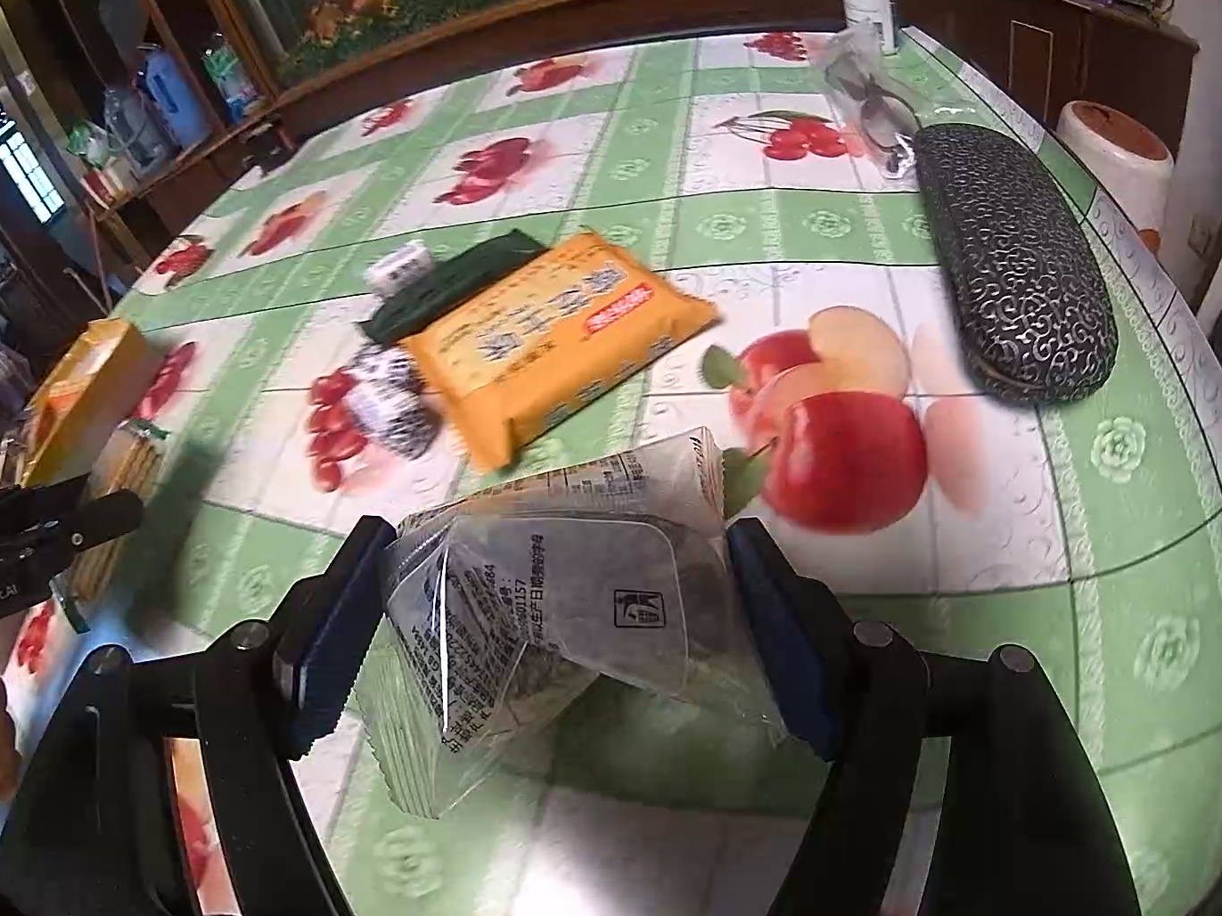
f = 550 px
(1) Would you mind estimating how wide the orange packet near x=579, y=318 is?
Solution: approximately 9.2cm
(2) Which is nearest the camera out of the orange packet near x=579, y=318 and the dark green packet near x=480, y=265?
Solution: the orange packet
